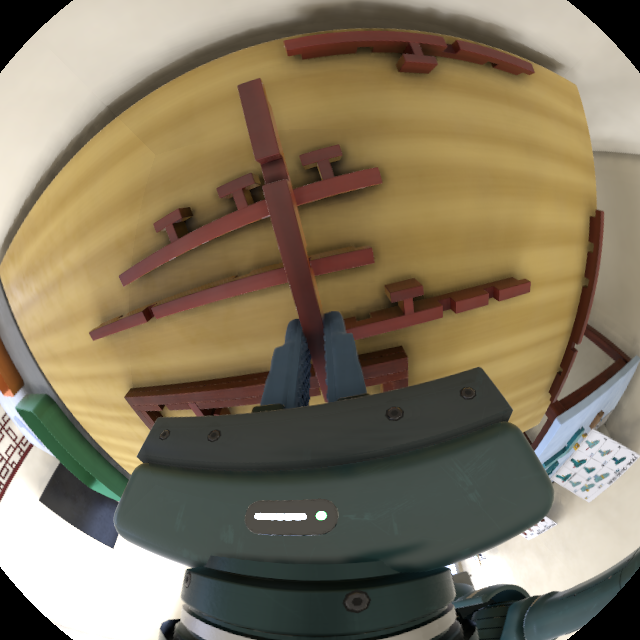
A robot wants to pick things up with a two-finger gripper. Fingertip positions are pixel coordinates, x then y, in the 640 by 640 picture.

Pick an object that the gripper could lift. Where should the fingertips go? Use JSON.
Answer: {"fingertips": [[429, 30], [445, 71]]}

